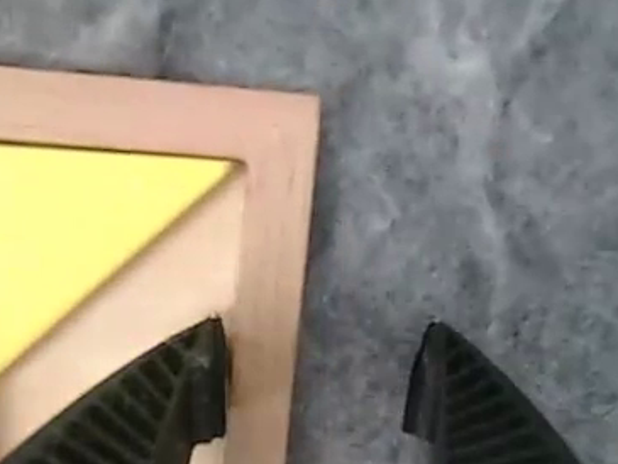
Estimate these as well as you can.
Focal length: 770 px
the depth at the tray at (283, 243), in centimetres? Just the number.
11.7
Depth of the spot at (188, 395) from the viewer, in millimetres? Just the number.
108
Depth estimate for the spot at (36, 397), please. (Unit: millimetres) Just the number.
122
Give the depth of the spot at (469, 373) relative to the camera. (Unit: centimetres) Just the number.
11.1
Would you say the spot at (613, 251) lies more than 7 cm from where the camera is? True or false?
true
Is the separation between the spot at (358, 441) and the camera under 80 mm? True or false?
false
